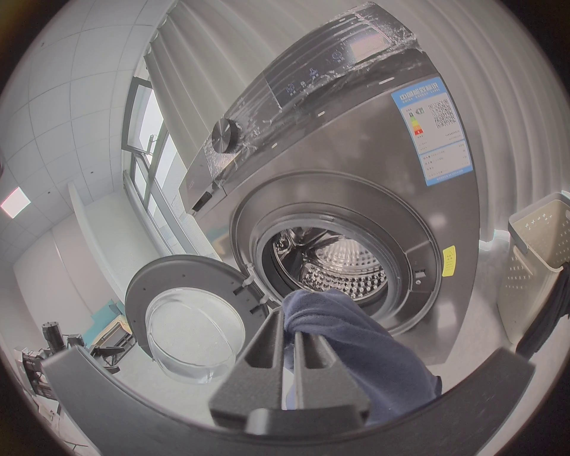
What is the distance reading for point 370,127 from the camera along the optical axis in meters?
0.140

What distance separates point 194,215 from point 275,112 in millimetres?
366

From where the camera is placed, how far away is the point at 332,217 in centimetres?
22.6

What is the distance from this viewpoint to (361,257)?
55.6 cm

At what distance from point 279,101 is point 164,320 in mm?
566

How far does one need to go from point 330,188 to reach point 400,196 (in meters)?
0.092

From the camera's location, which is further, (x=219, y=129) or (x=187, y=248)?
(x=187, y=248)

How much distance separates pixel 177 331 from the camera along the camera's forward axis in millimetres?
335

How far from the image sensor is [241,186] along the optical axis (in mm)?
270

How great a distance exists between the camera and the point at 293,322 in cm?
7.4

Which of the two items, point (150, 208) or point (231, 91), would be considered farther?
point (150, 208)

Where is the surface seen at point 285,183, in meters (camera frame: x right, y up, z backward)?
(-0.001, 0.070, -0.237)

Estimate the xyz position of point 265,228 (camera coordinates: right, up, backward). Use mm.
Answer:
(-40, -2, -305)

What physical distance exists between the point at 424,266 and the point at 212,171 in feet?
1.339

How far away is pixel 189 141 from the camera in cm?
94.0

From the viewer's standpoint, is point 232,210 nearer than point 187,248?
Yes

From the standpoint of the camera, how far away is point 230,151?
0.762 ft

